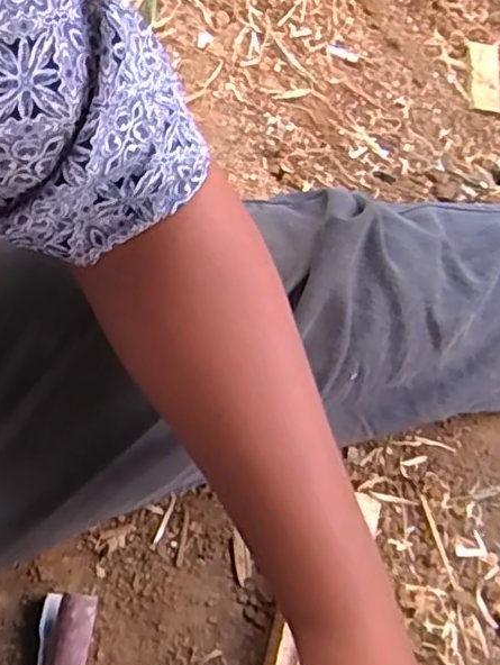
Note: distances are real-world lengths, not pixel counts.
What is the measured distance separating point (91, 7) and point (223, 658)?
0.430 metres

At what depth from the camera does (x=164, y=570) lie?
50.7 centimetres

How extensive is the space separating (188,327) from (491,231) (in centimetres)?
33.8

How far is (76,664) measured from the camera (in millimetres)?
466

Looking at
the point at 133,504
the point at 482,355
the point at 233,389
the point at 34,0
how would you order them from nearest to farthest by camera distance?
the point at 34,0
the point at 233,389
the point at 133,504
the point at 482,355

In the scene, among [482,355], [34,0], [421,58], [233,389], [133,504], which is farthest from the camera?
[421,58]

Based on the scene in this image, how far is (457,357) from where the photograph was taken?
52.2 cm

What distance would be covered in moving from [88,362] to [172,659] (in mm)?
239

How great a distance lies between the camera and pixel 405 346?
46.5 centimetres

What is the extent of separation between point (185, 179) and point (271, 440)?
115 mm

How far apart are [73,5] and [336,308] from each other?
9.96 inches

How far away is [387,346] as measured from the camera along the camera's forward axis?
0.455 metres

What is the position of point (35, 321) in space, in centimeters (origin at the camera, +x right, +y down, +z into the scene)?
(-11.6, -0.6, 36.2)

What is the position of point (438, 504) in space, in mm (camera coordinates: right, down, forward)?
(150, 135, 563)

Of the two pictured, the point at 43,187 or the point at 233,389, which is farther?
the point at 233,389

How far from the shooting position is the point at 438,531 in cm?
55.3

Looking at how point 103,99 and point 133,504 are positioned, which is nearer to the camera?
point 103,99

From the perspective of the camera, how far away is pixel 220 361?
0.940 feet

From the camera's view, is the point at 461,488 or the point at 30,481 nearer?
the point at 30,481

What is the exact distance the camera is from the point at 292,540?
0.964ft

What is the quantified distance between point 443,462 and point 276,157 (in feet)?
0.991

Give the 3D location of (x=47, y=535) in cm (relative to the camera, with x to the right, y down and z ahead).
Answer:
(-11.3, 11.2, 38.7)

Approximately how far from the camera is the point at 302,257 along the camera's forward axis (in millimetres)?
427
